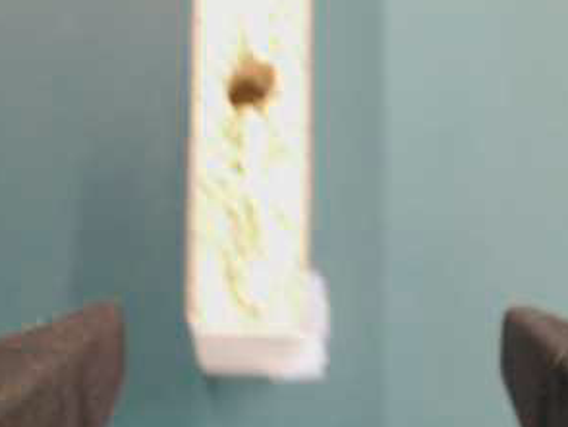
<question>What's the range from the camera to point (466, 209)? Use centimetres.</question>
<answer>Approximately 22.6 cm</answer>
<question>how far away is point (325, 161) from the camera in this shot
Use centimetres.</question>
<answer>Approximately 22.6 cm</answer>
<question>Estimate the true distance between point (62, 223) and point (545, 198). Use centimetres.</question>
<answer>Approximately 8.8 cm</answer>
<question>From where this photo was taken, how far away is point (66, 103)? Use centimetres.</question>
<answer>Approximately 22.5 cm</answer>
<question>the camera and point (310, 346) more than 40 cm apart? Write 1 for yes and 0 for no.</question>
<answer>0</answer>
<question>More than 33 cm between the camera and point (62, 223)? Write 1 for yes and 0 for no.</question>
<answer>0</answer>
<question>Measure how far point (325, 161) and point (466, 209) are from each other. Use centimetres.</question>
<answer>Approximately 2.7 cm</answer>
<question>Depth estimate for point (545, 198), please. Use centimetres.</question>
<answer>Approximately 22.7 cm</answer>
